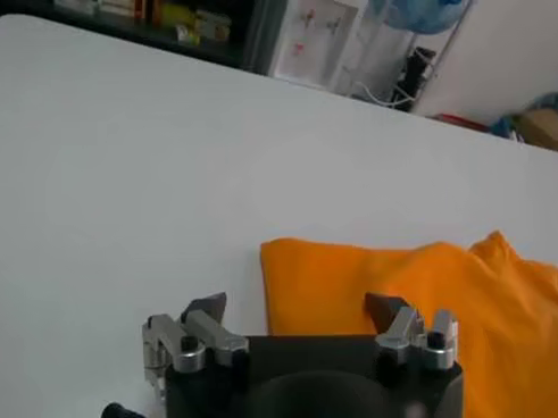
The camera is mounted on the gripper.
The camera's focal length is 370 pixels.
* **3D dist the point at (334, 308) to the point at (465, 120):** 239 cm.
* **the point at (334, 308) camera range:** 27 cm.
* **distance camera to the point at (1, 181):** 27 cm.
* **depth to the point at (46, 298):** 21 cm.
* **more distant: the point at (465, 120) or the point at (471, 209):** The point at (465, 120).
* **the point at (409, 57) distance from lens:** 189 cm.
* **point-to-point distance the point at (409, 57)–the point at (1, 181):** 198 cm.
